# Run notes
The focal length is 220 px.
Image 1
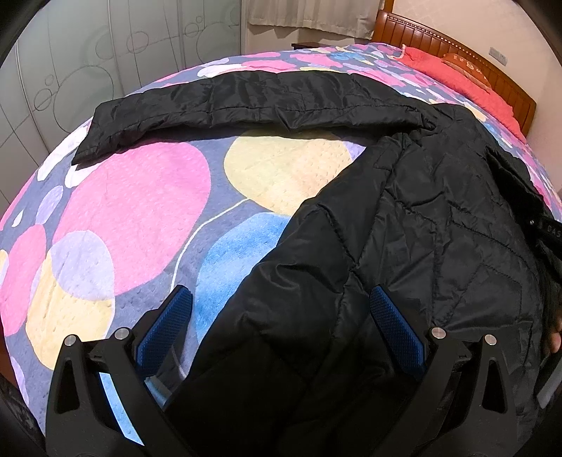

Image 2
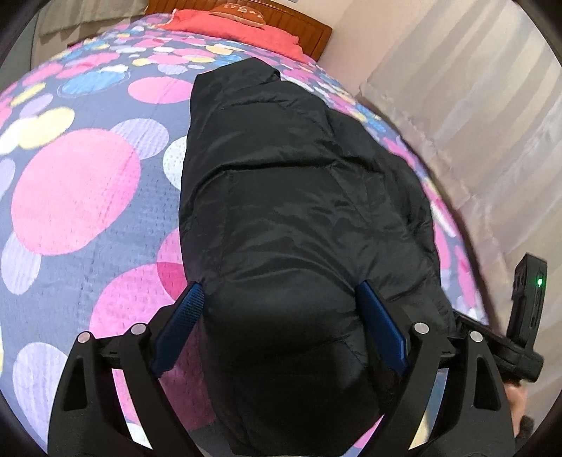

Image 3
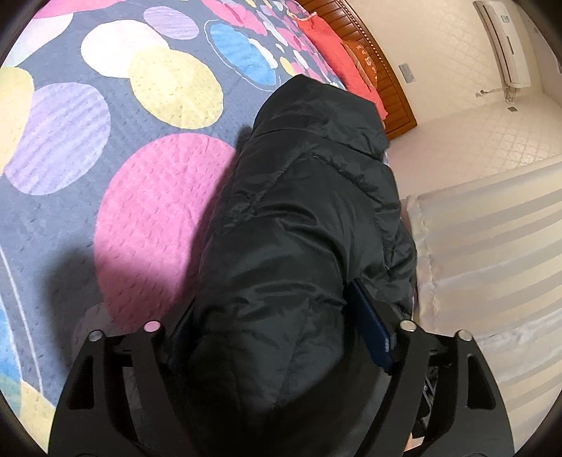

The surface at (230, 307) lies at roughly 78 mm from the camera.
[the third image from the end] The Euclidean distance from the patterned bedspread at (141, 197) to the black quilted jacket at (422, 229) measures 188 mm.
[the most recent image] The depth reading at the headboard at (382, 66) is 1154 mm.
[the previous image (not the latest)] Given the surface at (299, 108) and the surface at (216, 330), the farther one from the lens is the surface at (299, 108).
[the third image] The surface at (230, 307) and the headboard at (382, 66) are 1808 mm apart.
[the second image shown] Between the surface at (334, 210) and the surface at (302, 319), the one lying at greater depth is the surface at (334, 210).
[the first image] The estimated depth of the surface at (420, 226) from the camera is 112 mm.
